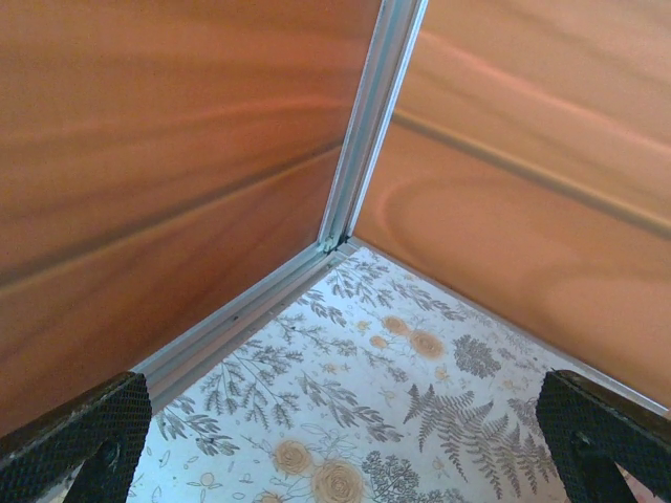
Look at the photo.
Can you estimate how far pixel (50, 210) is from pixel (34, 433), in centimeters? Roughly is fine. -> 22 cm or so.
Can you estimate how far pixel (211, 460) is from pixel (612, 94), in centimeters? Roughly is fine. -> 51 cm or so.
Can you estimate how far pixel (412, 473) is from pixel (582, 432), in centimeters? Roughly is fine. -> 30 cm or so.
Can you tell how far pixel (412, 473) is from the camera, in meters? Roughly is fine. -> Somewhere near 0.34 m.
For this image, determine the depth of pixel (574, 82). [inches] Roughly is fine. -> Depth: 17 in.
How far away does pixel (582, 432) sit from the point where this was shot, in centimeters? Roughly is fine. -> 8 cm, roughly.
